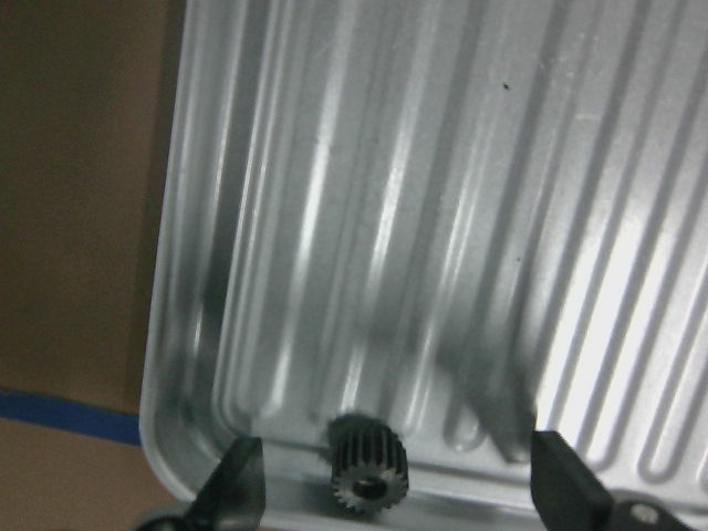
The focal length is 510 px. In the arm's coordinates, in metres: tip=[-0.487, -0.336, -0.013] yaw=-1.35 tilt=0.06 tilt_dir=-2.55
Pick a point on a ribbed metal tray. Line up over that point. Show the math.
Ribbed metal tray: pixel (436, 210)
Going straight down, the gripper lands at: (394, 450)
Offset right in the image ≈ 0.012 m
Offset up in the image ≈ 0.074 m
Image right, in the arm's axes = (cos(yaw), sin(yaw)) = (cos(-1.35), sin(-1.35)) = (0.219, -0.976)
Image up, in the arm's axes = (-sin(yaw), cos(yaw)) = (0.976, 0.219)
Move = offset right * image right + offset up * image up = 0.012 * (0.219, -0.976) + 0.074 * (0.976, 0.219) = (0.075, 0.004) m
Goal = tip + move = (-0.487, -0.336) + (0.075, 0.004) = (-0.412, -0.332) m
Distance to move = sqrt(0.075^2 + 0.004^2) = 0.075 m
Lined up already (within 0.02 m)? 0.075 >= 0.02, so no
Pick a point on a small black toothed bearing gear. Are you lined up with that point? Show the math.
Small black toothed bearing gear: pixel (370, 464)
Going straight down, the gripper lands at: (394, 450)
Offset right in the image ≈ -0.009 m
Offset up in the image ≈ 0.007 m, after correcting for the viewing angle (in raw pixels, the point is below the landing spot)
Image right, in the arm's axes = (cos(yaw), sin(yaw)) = (cos(-1.35), sin(-1.35)) = (0.219, -0.976)
Image up, in the arm's axes = (-sin(yaw), cos(yaw)) = (0.976, 0.219)
Move = offset right * image right + offset up * image up = -0.009 * (0.219, -0.976) + 0.007 * (0.976, 0.219) = (0.005, 0.010) m
Goal = tip + move = (-0.487, -0.336) + (0.005, 0.010) = (-0.482, -0.326) m
Distance to move = sqrt(0.005^2 + 0.010^2) = 0.011 m
Lined up (within 0.02 m)? 0.011 < 0.02, so yes
